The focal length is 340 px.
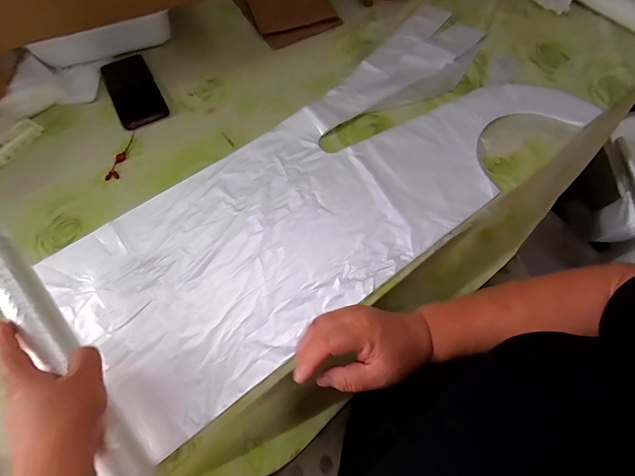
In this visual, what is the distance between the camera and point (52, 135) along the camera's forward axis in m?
0.566

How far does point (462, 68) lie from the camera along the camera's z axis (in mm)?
587

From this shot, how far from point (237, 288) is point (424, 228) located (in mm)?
269

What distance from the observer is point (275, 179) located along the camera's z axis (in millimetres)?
518

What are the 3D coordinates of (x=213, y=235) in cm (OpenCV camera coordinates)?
(-14.7, -0.3, 48.4)

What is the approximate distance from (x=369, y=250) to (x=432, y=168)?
0.168 metres

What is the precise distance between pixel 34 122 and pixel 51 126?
2.4 cm

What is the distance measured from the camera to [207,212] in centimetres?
49.9

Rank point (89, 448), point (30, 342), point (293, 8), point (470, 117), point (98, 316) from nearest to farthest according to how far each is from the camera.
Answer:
1. point (89, 448)
2. point (30, 342)
3. point (98, 316)
4. point (470, 117)
5. point (293, 8)

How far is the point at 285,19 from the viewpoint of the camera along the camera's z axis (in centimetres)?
64.7

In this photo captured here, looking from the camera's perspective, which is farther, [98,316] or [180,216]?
[180,216]

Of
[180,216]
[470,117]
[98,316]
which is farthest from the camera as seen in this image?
[470,117]

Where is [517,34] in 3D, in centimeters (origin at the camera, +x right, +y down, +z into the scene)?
(37.2, -37.7, 62.4)

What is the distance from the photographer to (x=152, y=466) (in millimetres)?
348

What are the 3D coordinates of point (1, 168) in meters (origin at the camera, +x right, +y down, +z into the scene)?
(-0.481, -0.105, 0.535)

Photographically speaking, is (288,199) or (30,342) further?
(288,199)

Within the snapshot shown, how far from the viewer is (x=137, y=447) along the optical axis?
347mm

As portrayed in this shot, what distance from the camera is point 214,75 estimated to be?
2.029 ft

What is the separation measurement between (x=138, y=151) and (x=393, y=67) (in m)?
0.455

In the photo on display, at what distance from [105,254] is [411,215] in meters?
0.428

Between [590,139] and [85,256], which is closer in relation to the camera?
[85,256]

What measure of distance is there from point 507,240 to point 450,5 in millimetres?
458

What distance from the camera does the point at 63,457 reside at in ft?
0.894
